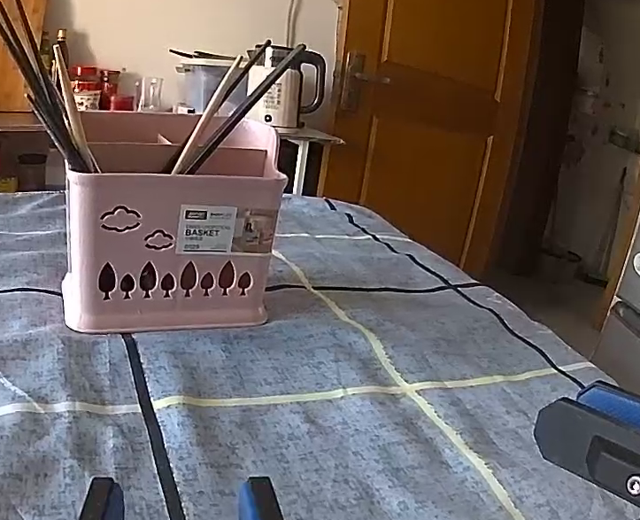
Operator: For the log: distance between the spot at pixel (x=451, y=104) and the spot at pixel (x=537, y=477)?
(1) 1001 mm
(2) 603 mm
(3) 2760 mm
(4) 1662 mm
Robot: 4
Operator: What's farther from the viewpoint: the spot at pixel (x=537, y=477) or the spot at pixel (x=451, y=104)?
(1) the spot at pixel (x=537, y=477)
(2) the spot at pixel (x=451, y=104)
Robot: 2
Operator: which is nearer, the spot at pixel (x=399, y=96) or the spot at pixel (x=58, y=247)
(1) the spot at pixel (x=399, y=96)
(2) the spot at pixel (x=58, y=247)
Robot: 2
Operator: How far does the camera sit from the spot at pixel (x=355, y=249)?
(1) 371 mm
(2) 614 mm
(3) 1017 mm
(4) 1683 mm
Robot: 2
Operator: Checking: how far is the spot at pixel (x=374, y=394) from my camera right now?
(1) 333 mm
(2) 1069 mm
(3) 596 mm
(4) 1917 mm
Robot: 1
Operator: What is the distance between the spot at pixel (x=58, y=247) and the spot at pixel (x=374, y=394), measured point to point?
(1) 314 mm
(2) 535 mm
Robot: 1
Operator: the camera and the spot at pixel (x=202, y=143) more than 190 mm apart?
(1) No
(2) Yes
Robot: 2
